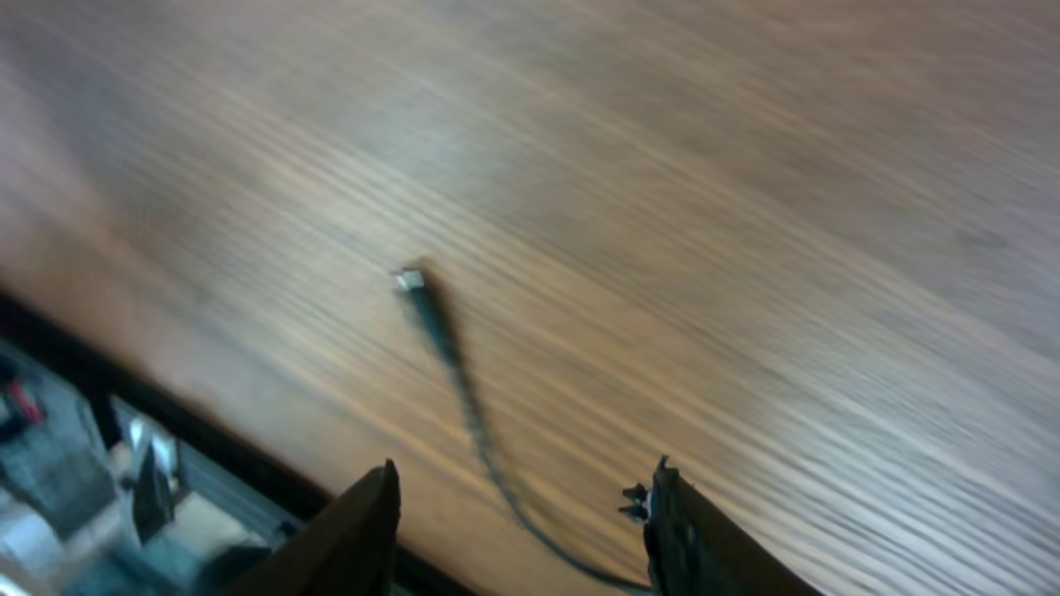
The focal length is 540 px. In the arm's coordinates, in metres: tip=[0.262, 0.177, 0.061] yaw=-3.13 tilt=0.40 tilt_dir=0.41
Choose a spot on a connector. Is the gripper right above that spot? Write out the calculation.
Connector: pixel (411, 283)
Where the gripper would land: (620, 288)
Error right in the image ≈ -0.070 m
Error up in the image ≈ -0.015 m
Image right, in the arm's axes = (cos(yaw), sin(yaw)) = (cos(-3.13), sin(-3.13)) = (-1.000, -0.012)
Image up, in the arm's axes = (-sin(yaw), cos(yaw)) = (0.012, -1.000)
Move = error right × image right + error up × image up = -0.070 × (-1.000, -0.012) + (-0.015) × (0.012, -1.000) = (0.070, 0.016) m
Target = tip + move = (0.262, 0.177) + (0.070, 0.016) = (0.332, 0.193) m
Distance to move = √(0.070² + 0.016²) = 0.072 m
Lined up (within 0.02 m)? 0.072 ≥ 0.02, so no
